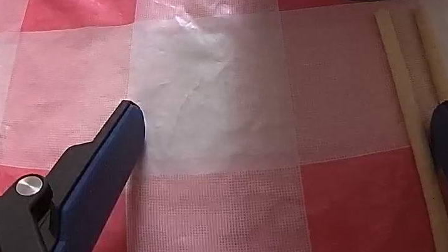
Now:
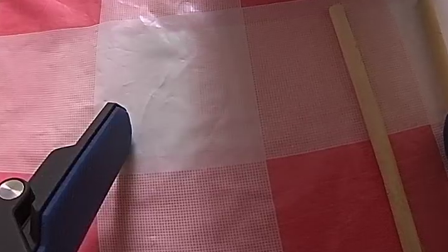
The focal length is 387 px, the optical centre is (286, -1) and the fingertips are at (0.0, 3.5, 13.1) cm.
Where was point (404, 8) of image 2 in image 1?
[440, 17]
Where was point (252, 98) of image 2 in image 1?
[289, 103]
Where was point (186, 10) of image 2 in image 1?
[222, 12]
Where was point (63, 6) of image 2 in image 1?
[96, 3]
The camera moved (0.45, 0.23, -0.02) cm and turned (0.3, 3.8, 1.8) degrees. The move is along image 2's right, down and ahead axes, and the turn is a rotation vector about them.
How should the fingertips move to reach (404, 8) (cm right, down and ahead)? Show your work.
Match in image 1: (440, 17)
Lens distortion: small
With the camera's turn undone = (440, 17) rotated by (-0.3, -3.8, -1.8) degrees = (412, 14)
Shift in x = 412 − 404 = 8 px, too small to triangulate
Depth by eye ≈ 14.3 cm
Right of the camera = (x − centre x) × depth / focal length = (404 − 286) × 14.3 / 387 = 4.4 cm
Down from the camera = (y − centre y) × depth / focal length = (8 − (-1)) × 14.3 / 387 = 0.3 cm
From the fingertips = (right, down, depth) − fingertips = (4.4, 0.3, 14.3) − (0.0, 3.5, 13.1) = (4.4, -3.2, 1.2) cm
Between the fingers? no
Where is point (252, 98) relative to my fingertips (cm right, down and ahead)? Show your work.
Match in image 1: (289, 103)
Lens distortion: small
With the camera's turn undone = (289, 103) rotated by (-0.3, -3.8, -1.8) degrees = (267, 106)
Shift in x = 267 − 252 = 15 px
Pixels from centre = 267 − 286 = -19 px
Depth = (focal length × move right − pixels from centre × move ahead) / shift = (387 × 0.45 − (-19) × (-0.02)) / 15 = (174.15 − 0.38) / 15 = 173.77 / 15 = 11.6 cm
Right of the camera = (x − centre x) × depth / focal length = (252 − 286) × 11.6 / 387 = -1.0 cm
Down from the camera = (y − centre y) × depth / focal length = (98 − (-1)) × 11.6 / 387 = 3.0 cm
From the fingertips = (right, down, depth) − fingertips = (-1.0, 3.0, 11.6) − (0.0, 3.5, 13.1) = (-1.0, -0.5, -1.5) cm
Between the fingers? yes
